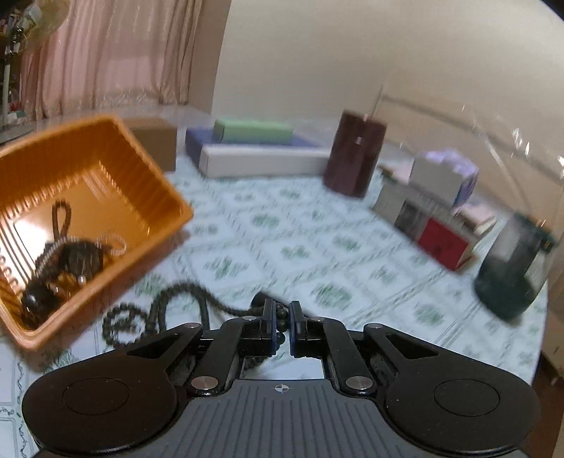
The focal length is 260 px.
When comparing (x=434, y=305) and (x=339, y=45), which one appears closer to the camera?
(x=434, y=305)

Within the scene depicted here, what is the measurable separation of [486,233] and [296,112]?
1.359 metres

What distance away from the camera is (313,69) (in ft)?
4.387

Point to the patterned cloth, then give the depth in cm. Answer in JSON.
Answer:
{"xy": [317, 247], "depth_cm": 38.4}

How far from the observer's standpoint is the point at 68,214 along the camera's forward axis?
243 millimetres

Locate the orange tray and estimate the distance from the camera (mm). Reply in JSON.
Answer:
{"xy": [88, 197], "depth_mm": 281}

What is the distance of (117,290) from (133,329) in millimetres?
57

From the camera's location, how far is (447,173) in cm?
36.1

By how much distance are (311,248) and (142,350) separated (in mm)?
320

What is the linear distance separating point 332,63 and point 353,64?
17.9cm

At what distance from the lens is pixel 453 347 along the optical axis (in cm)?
25.2

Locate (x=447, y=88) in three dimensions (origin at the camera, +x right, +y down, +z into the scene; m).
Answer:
(1.074, -1.000, 1.222)

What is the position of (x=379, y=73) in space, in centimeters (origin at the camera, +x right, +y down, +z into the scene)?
(73.1, -126.1, 155.6)

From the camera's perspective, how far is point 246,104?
1285 mm

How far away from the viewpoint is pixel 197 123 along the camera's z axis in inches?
40.00

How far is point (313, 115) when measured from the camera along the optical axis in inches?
59.97

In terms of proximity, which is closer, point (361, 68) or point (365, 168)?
point (365, 168)

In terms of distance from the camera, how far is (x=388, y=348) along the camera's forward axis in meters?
0.070

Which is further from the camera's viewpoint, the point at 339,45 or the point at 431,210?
the point at 339,45
